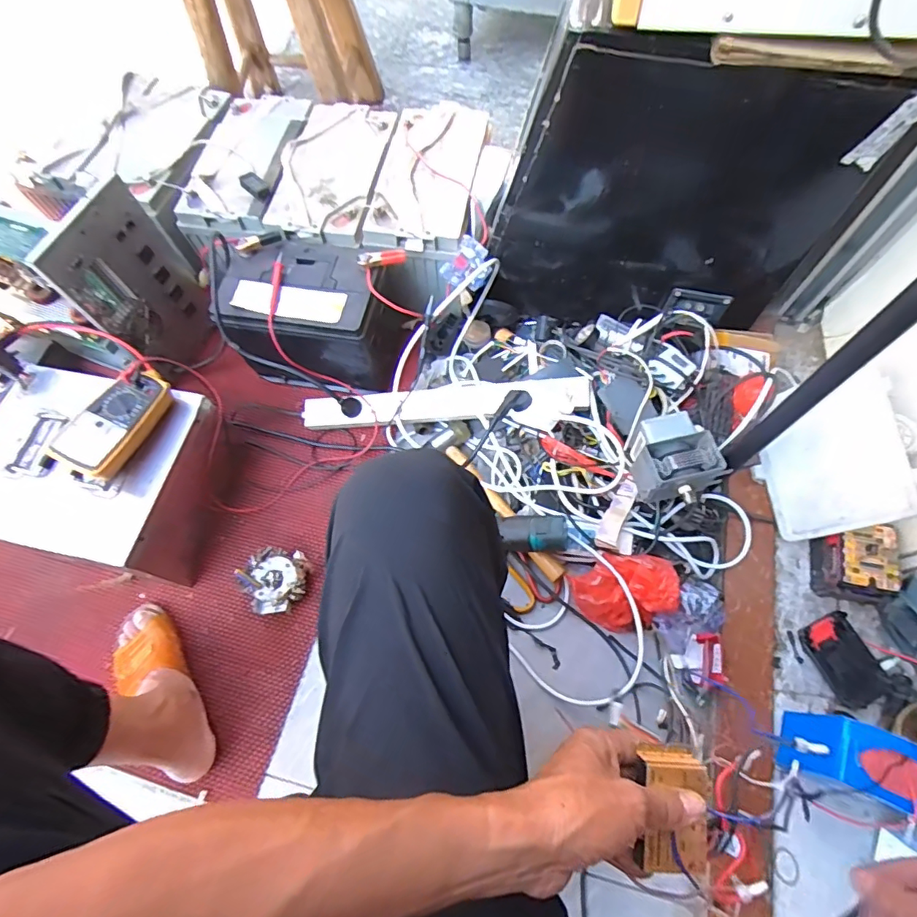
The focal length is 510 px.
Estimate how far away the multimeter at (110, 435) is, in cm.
72.1
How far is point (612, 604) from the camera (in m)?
0.694
